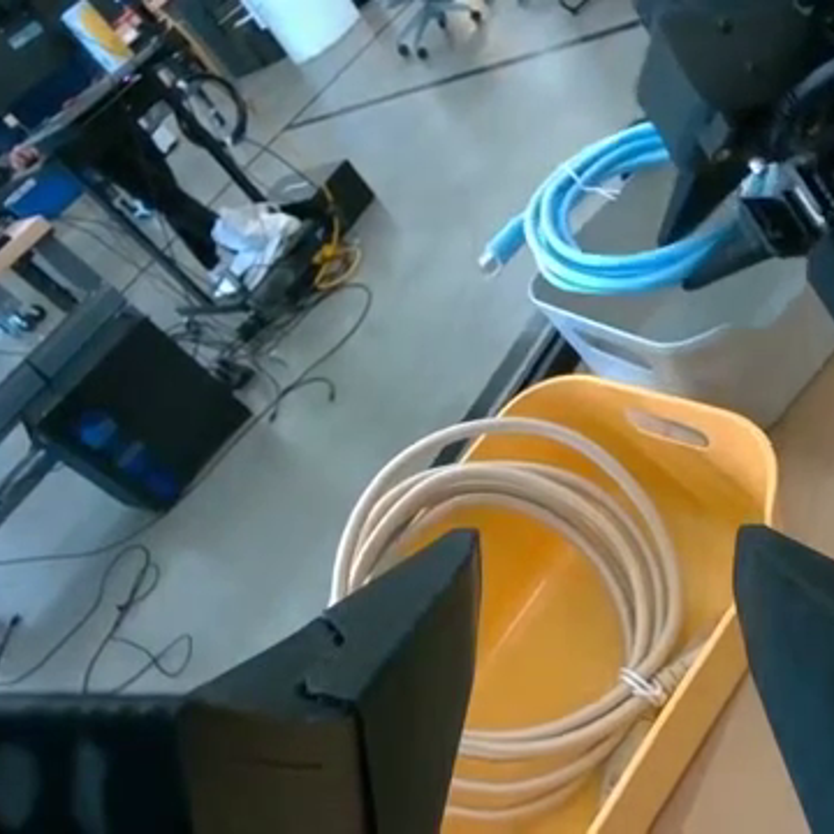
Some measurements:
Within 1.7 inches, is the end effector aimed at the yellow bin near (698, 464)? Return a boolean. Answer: false
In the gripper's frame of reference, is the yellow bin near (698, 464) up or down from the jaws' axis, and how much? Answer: down: 2.9 inches
